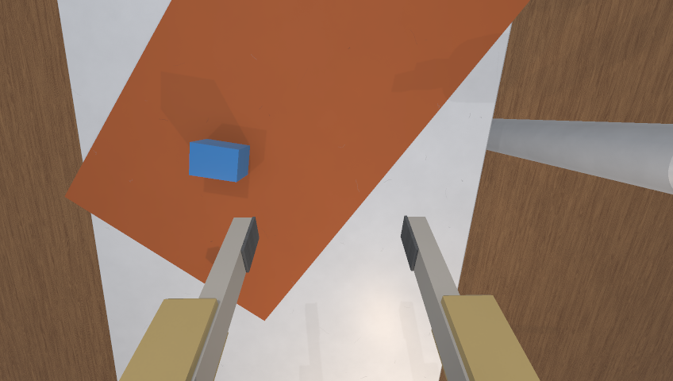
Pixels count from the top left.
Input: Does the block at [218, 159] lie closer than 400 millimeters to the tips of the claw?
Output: Yes
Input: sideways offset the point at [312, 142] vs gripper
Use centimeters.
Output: Left 2.2 centimeters
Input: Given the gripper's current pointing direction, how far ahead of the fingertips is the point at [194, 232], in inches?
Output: 6.8 inches
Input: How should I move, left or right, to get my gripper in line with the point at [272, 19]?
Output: Left
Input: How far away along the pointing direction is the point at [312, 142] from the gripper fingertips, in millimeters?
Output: 208 millimeters
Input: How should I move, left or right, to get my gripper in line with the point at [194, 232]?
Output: Left
